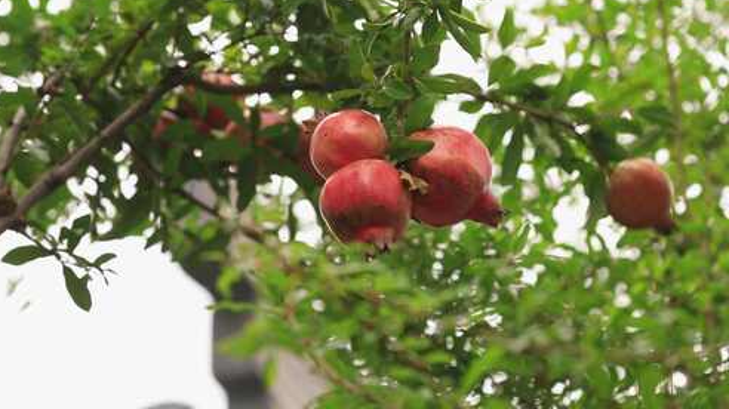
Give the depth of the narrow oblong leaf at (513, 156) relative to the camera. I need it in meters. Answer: Close to 1.544 meters.
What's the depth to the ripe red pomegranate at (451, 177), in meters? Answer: It's about 1.285 meters away.
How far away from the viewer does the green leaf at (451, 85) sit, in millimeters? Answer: The camera is 1345 millimeters from the green leaf at (451, 85).
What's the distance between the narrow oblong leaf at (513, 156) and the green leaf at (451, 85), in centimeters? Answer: It comes to 21.9 centimeters.
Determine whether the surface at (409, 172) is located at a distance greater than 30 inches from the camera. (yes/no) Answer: yes
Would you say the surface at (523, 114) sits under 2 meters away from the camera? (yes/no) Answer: yes
